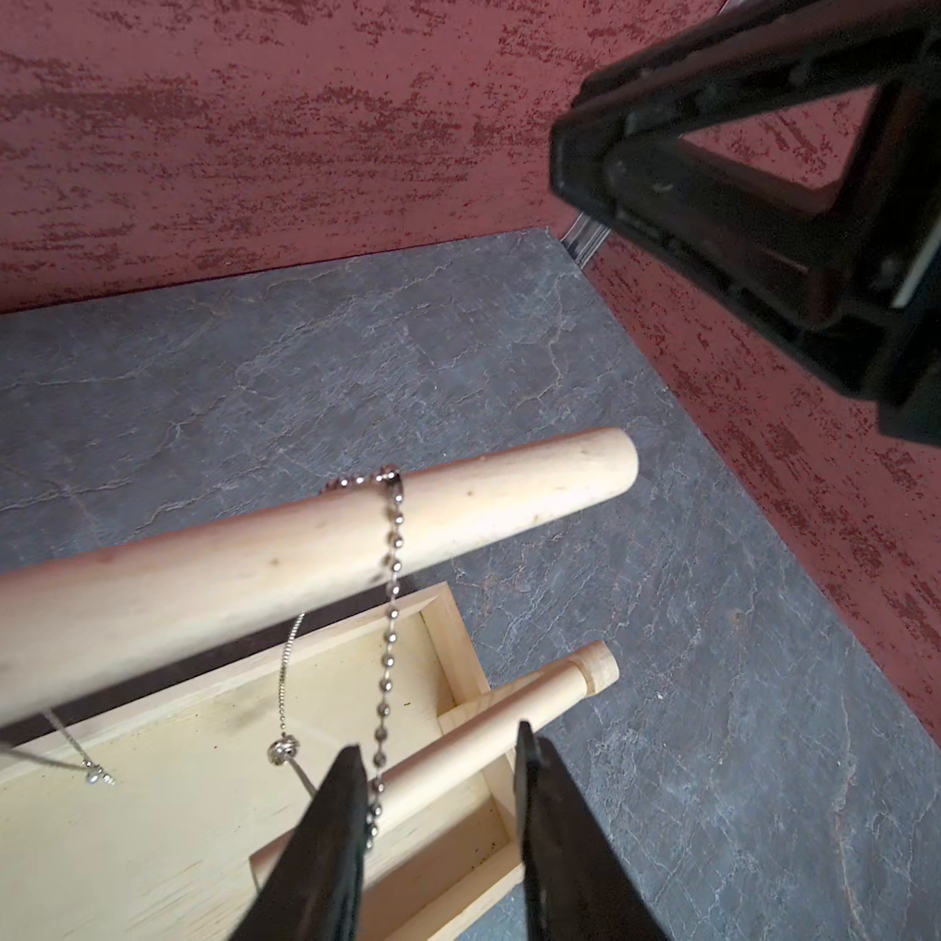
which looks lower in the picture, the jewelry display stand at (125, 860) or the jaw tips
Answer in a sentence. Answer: In the picture, the jewelry display stand at (125, 860) appears lower than the jaw tips.
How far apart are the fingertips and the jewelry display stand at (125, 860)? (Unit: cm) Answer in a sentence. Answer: The jewelry display stand at (125, 860) is 23.6 cm away.
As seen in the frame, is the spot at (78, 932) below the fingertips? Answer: Yes.
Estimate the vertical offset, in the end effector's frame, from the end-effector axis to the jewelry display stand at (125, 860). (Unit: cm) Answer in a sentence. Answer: For the arm to point straight at the jewelry display stand at (125, 860), its up/down shift in the gripper frame is 17.0 cm down.
